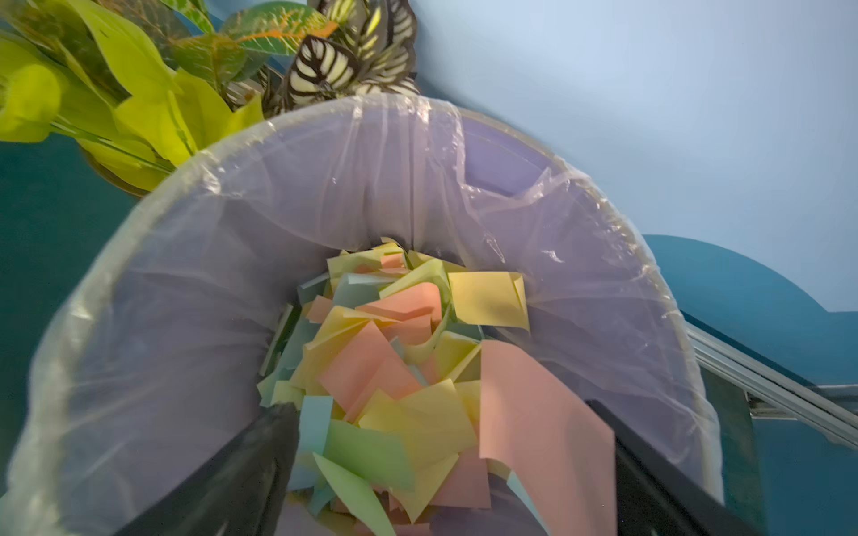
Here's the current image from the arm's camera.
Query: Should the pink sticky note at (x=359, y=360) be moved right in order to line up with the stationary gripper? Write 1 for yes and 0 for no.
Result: 1
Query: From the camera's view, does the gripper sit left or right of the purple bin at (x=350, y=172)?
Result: Right.
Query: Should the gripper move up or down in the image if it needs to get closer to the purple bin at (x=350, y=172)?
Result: Up.
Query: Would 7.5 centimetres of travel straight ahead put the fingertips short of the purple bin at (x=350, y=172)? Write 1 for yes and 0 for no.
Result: 1
